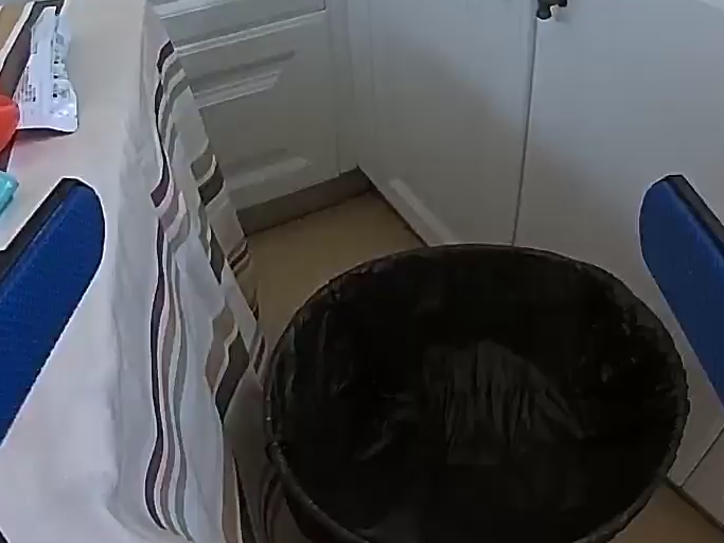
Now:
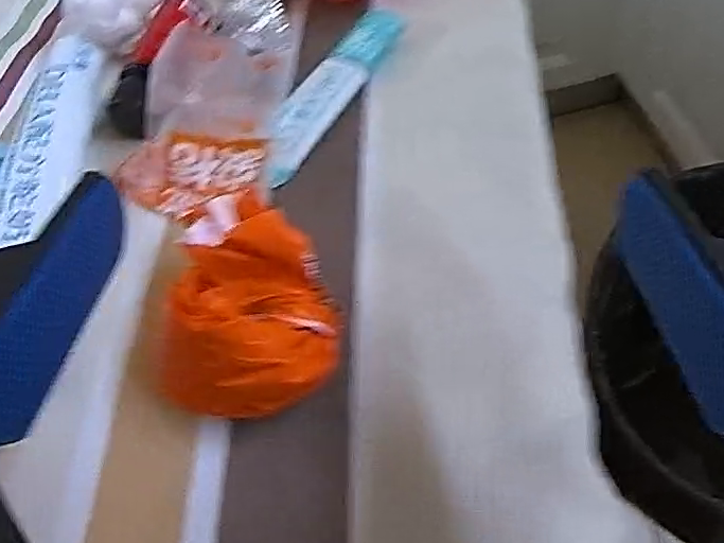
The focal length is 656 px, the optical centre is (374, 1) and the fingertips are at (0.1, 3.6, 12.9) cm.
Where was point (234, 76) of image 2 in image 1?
out of view
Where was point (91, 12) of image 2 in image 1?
out of view
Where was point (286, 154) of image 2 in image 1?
out of view
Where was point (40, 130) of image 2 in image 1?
out of view
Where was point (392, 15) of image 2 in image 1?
[10, 174]
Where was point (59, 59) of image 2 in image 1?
out of view
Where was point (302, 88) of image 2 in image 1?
out of view
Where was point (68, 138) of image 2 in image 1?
out of view
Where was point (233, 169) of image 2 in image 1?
out of view
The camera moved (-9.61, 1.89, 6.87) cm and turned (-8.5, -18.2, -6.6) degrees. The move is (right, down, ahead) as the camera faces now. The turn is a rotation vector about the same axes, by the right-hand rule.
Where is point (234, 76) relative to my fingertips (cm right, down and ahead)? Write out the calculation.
Match in image 1: out of view, so can't triangulate
Depth ≈ 20.0 cm
Right of the camera = (x − centre x) × depth / focal length = (234 − 374) × 20.0 / 656 = -4.3 cm
Down from the camera = (y − centre y) × depth / focal length = (76 − 1) × 20.0 / 656 = 2.3 cm
From the fingertips = (right, down, depth) − fingertips = (-4.3, 2.3, 20.0) − (0.1, 3.6, 12.9) = (-4.4, -1.3, 7.1) cm
Would closing now pinch that exact spot? no
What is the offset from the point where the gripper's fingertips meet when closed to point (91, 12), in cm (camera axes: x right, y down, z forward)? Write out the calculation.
Match in image 1: out of view, so can't triangulate
Depth ≈ 25.0 cm
Right of the camera ≈ -11.6 cm
Down from the camera ≈ 0.4 cm
From the fingertips = (right, down, depth) − fingertips = (-11.6, 0.4, 25.0) − (0.1, 3.6, 12.9) = (-11.7, -3.2, 12.1) cm
Would closing now pinch that exact spot? no
